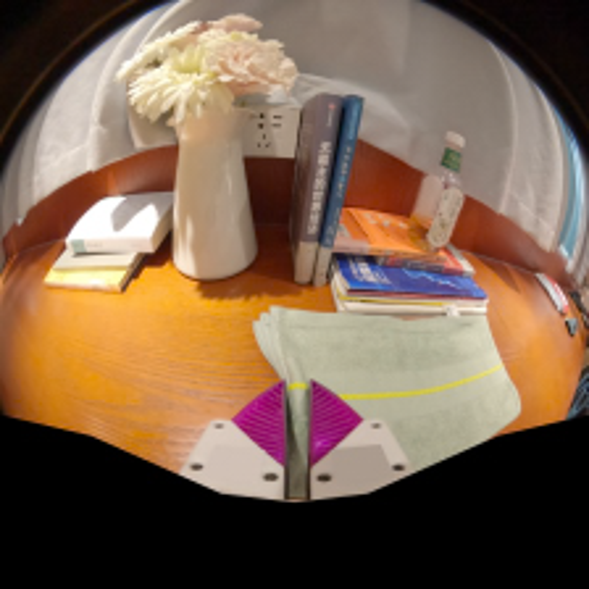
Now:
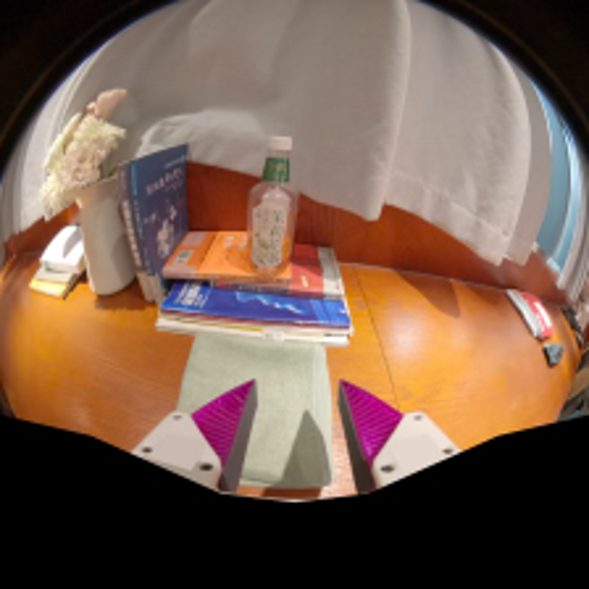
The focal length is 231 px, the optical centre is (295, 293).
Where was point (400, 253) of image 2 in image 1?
[478, 240]
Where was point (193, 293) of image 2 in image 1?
[365, 270]
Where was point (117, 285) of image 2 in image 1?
[238, 264]
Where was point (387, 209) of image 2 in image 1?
[474, 202]
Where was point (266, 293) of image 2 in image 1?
[427, 270]
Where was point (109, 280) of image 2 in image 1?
[227, 256]
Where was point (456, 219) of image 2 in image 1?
[523, 216]
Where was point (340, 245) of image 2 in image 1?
hidden
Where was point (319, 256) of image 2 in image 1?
hidden
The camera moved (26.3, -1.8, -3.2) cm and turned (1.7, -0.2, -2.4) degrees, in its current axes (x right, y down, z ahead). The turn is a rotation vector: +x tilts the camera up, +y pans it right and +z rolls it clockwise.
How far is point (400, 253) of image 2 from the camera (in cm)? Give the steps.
In image 1: (478, 240)
Lens distortion: too large to triangulate
Estimated depth ≈ 49.9 cm
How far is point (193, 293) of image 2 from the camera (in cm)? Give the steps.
In image 1: (365, 270)
Lens distortion: too large to triangulate
Estimated depth ≈ 33.9 cm
